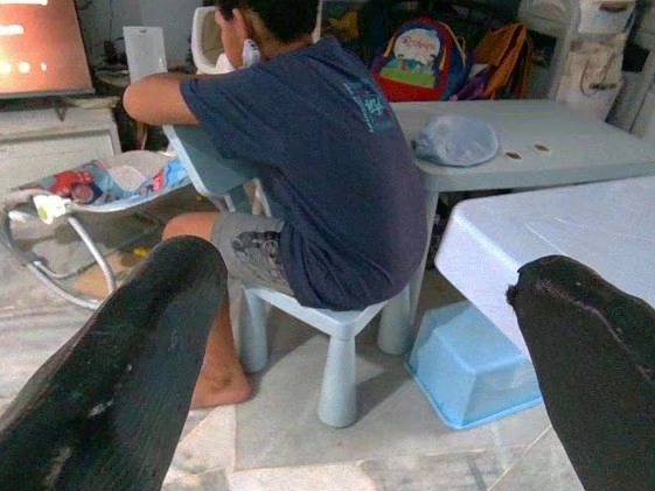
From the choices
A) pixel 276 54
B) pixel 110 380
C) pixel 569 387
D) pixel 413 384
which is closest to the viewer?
pixel 110 380

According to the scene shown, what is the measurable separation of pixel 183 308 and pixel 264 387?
1042 millimetres

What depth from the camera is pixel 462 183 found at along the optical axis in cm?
102.2

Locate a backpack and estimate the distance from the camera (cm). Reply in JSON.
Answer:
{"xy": [415, 60], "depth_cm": 150.6}

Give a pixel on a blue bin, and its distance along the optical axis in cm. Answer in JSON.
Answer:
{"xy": [473, 363], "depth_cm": 95.3}

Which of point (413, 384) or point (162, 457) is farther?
point (413, 384)

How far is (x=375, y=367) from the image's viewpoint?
1.133 m

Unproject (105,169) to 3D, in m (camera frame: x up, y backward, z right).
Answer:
(0.234, -1.463, -0.685)

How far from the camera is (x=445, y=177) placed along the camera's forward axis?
1004 mm

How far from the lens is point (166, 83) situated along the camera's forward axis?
77.3 centimetres

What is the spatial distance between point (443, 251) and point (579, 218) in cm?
10.2

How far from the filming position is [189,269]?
88 millimetres

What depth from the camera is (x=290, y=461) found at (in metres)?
0.932

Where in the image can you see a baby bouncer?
(83, 200)

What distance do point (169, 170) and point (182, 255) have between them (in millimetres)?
1294

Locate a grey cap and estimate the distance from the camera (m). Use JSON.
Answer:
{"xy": [455, 139], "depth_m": 1.092}

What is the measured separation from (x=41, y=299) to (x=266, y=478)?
2.628 ft

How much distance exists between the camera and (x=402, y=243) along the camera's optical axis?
0.845 m

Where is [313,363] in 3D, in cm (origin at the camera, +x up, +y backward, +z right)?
(-28.2, -113.1, -3.3)

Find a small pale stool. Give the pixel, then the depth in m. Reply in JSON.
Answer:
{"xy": [333, 345], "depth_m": 0.903}

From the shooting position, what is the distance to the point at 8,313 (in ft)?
3.985

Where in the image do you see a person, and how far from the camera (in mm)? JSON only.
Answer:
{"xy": [305, 170], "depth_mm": 772}

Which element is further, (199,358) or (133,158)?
(133,158)
